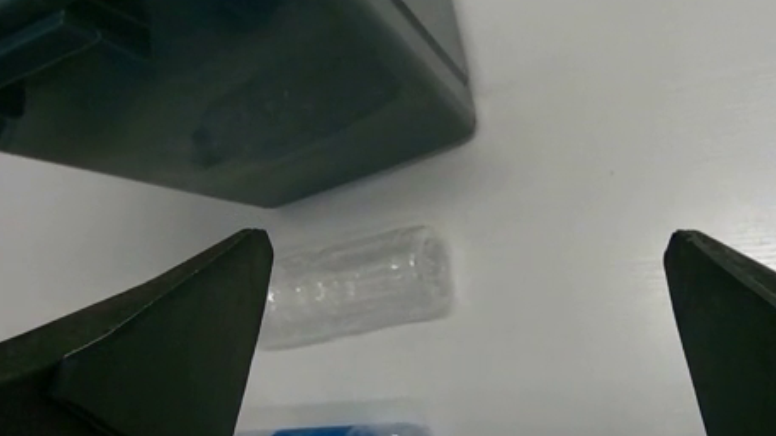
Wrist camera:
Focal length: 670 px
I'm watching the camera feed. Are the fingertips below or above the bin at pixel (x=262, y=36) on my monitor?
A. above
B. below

B.

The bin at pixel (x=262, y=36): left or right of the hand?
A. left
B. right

A.

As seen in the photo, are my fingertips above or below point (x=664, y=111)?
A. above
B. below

B.

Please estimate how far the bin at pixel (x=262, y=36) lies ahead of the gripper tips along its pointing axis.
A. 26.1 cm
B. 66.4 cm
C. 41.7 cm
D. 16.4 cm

D.

